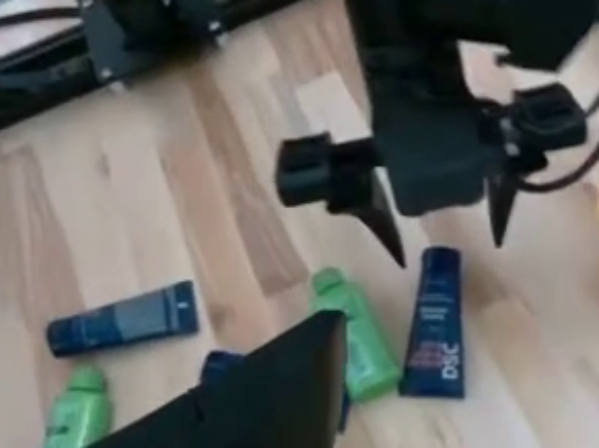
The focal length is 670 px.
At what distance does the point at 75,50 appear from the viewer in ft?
2.322

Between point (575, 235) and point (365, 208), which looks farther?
point (575, 235)

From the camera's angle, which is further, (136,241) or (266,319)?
(136,241)

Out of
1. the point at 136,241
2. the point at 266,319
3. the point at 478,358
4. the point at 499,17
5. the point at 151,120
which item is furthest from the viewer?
the point at 151,120

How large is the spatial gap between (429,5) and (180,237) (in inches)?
13.08

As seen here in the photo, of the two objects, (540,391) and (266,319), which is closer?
(540,391)

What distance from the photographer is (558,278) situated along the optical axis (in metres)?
0.458

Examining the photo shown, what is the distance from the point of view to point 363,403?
459 mm

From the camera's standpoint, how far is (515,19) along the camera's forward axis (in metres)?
0.270

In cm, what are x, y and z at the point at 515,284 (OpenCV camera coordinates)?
(15.6, 4.4, 46.6)

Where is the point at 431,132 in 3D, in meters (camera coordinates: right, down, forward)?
(0.068, -0.047, 0.338)

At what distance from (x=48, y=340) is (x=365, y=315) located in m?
0.239

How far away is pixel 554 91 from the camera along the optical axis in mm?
379

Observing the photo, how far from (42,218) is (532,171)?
1.424 ft

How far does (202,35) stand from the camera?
0.668 meters

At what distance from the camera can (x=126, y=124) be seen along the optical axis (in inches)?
26.04

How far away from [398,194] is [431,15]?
3.44 inches

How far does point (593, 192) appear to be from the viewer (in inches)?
18.96

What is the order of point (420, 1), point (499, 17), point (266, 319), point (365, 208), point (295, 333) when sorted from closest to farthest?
point (295, 333) → point (499, 17) → point (420, 1) → point (365, 208) → point (266, 319)

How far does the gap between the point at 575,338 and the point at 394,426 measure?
0.452 ft

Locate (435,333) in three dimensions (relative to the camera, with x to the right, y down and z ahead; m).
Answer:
(0.093, 0.075, 0.451)

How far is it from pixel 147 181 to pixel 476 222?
0.952 feet

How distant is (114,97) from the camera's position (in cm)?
68.4
